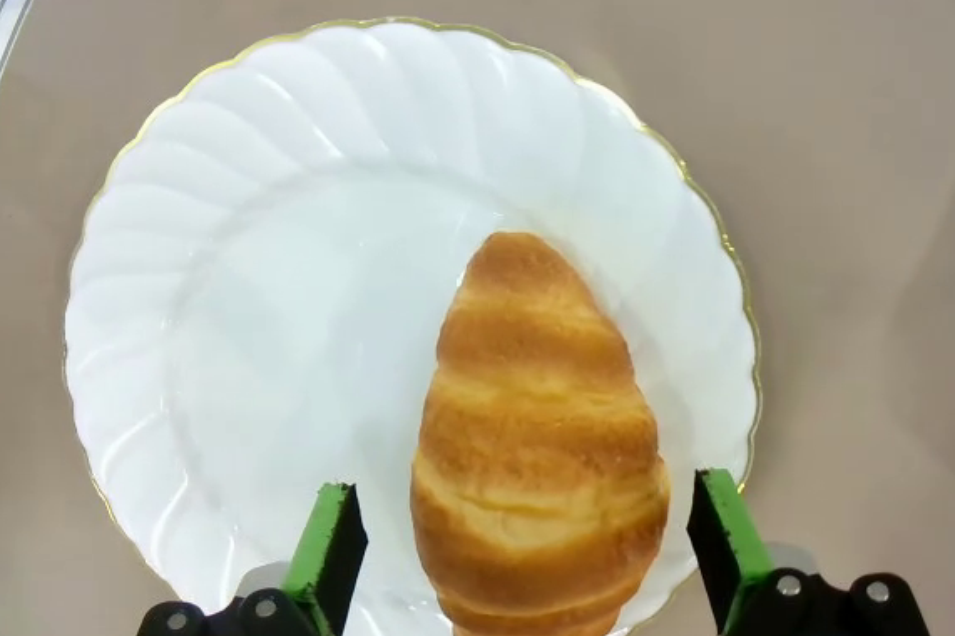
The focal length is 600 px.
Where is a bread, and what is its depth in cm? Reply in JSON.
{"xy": [539, 476], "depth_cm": 13.0}
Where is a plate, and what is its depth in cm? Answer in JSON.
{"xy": [290, 220], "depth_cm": 16.6}
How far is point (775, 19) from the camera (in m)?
0.150
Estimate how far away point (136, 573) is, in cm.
20.8
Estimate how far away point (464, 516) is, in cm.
13.0
